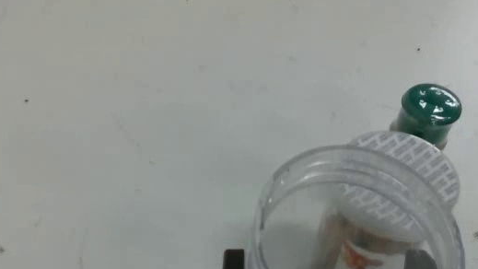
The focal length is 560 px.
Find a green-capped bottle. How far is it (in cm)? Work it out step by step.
Pixel: (430, 104)
Edges: (402, 101), (454, 122)
Apparent size = √((454 - 402)² + (122 - 101)²) = 56 px
True size ≈ 3.3 cm
Distance from the camera = focal length · true size / apparent size = 560 · 3.3 / 56 = 33.0 cm
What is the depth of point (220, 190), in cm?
42.5
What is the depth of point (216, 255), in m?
0.39
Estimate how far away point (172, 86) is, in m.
0.49
